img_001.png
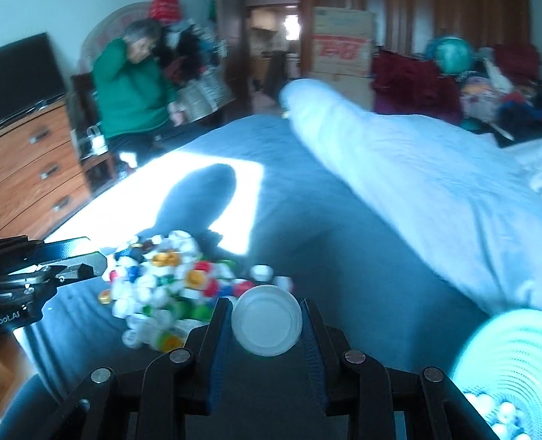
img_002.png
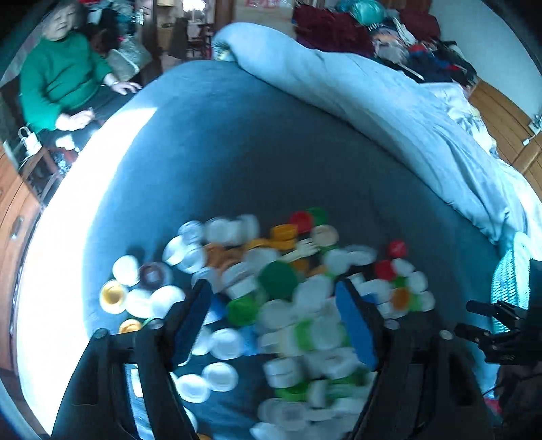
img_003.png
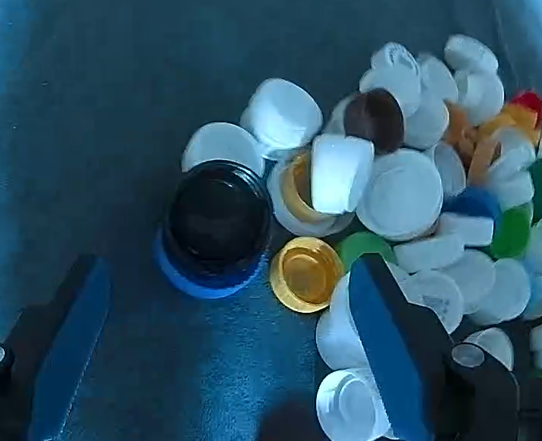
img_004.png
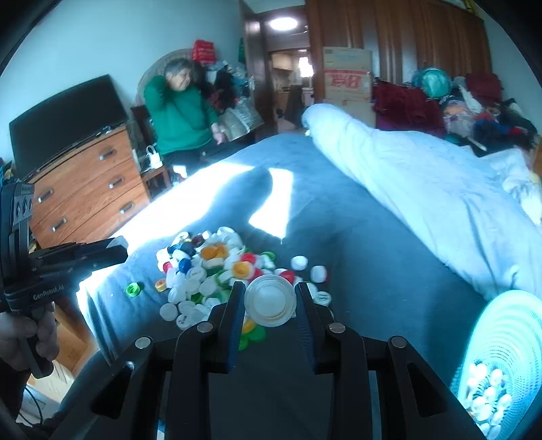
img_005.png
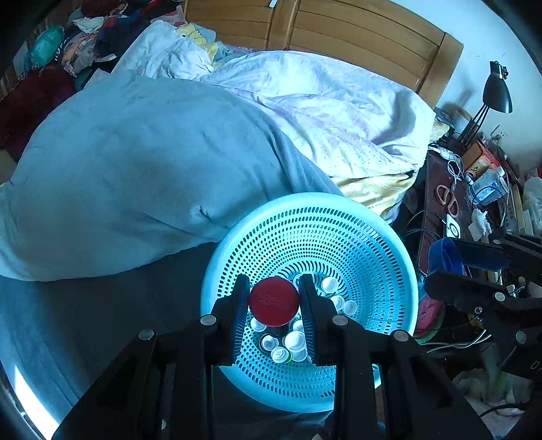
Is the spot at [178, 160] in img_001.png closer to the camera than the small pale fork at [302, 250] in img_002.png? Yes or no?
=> No
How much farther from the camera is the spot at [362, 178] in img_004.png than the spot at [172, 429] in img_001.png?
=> 61.3 centimeters
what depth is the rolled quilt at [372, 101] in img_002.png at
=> Approximately 50.5 centimeters
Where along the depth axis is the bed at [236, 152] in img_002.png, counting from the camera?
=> Approximately 34.6 centimeters
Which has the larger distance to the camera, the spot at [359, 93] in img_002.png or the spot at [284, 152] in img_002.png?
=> The spot at [359, 93] in img_002.png
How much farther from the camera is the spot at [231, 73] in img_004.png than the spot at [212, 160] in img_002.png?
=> 134.3 centimeters
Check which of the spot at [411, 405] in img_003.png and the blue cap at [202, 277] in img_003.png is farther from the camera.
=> The blue cap at [202, 277] in img_003.png
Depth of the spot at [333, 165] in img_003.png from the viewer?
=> Approximately 17.2 centimeters
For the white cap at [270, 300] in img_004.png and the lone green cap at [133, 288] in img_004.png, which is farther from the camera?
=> The lone green cap
